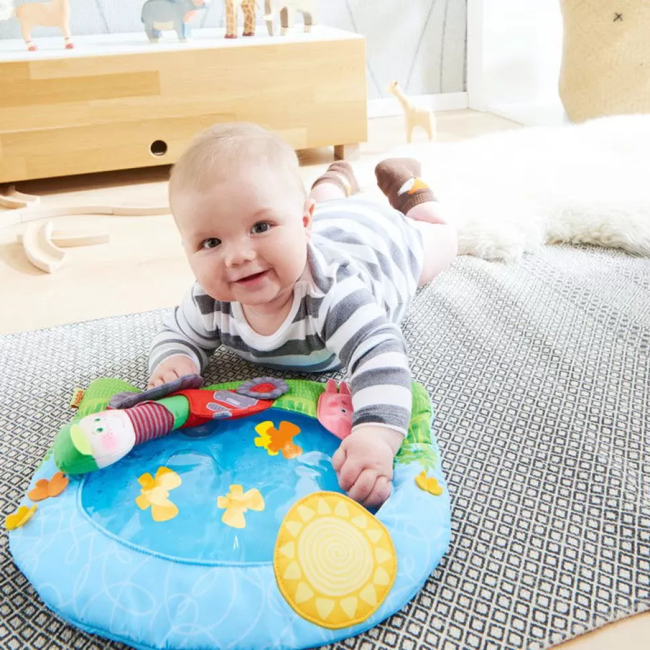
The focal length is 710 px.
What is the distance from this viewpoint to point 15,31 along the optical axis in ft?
7.26

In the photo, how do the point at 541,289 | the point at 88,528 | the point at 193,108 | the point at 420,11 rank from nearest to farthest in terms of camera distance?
the point at 88,528 < the point at 541,289 < the point at 193,108 < the point at 420,11

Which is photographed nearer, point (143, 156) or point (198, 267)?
point (198, 267)

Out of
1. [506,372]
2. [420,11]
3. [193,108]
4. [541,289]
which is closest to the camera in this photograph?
[506,372]

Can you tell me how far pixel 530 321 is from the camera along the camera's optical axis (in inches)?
44.6

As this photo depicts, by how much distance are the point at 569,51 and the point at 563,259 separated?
135cm

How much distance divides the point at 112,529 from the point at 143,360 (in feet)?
1.38

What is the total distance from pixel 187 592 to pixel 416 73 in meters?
2.49

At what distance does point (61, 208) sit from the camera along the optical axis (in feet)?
5.97

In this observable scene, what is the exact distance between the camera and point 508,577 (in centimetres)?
68

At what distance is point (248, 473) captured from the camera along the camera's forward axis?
770 millimetres

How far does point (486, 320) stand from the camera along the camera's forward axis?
1148 millimetres

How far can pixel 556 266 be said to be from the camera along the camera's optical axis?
1.33m

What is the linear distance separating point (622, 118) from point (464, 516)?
1.54m

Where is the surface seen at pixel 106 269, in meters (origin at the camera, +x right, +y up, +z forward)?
(-0.46, 0.12, 1.50)

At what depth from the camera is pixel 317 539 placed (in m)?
0.66

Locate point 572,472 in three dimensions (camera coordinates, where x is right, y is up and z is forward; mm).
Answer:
(280, -167, 806)

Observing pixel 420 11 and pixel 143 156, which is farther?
pixel 420 11

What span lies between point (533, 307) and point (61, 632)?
846 mm

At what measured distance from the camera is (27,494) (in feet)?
2.47

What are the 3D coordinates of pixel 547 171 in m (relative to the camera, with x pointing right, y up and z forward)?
(0.51, 0.35, 1.63)

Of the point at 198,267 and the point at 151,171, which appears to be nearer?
the point at 198,267

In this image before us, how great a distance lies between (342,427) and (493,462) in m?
0.18
